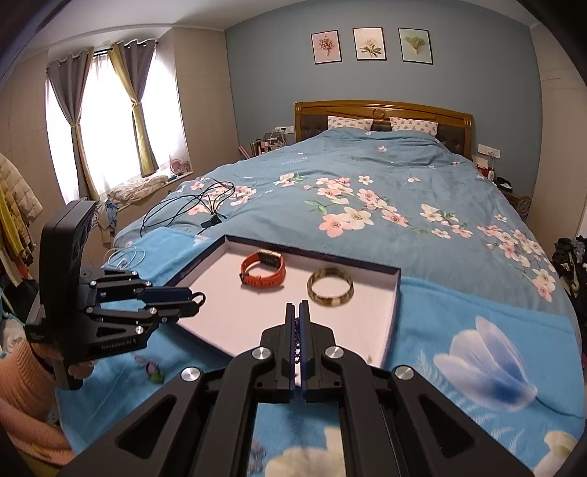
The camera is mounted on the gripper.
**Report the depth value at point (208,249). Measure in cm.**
Roughly 36.2 cm from the viewpoint.

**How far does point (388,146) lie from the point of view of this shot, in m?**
1.462 m or so.

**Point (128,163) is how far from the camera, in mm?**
That's 1849 mm.

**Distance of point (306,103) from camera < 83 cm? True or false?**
false

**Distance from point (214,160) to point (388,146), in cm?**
My estimate is 202.2 cm.

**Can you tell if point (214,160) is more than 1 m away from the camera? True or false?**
true

